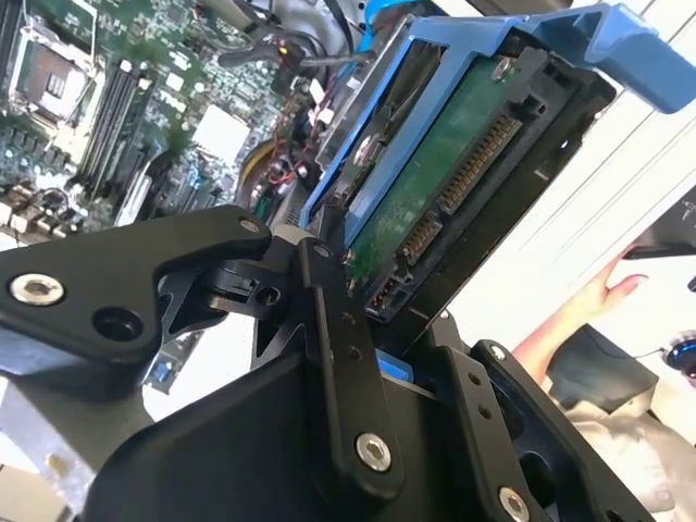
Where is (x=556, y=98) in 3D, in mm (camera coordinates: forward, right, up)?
(90, 44, 34)

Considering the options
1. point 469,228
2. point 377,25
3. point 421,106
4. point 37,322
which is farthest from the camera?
point 377,25

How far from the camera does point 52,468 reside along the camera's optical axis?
61mm

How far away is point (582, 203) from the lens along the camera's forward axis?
0.500 meters

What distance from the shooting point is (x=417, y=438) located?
8.3 centimetres

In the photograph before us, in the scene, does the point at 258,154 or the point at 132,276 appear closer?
the point at 132,276

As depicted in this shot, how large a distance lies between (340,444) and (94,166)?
0.501m

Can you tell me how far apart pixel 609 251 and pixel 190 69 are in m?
0.528

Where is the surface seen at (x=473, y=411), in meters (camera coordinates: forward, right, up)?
(0.087, 0.026, -0.031)

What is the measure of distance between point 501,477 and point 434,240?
0.054 meters

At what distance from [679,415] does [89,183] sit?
1480mm

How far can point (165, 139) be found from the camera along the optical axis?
45.1 centimetres

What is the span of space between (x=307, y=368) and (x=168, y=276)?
3.6cm

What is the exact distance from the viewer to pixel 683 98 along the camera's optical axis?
0.258 ft

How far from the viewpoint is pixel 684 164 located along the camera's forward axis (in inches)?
18.44

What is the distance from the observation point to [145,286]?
2.97 inches

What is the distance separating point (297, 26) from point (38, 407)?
42.7 centimetres

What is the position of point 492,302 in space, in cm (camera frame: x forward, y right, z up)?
(57.6, 19.5, -5.9)

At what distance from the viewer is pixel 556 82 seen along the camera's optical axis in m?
0.090

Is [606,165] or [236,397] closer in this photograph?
[236,397]

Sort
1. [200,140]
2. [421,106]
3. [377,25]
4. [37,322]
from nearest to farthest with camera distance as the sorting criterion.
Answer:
[37,322] < [421,106] < [377,25] < [200,140]

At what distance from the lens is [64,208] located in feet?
1.599

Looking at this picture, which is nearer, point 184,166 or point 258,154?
point 258,154
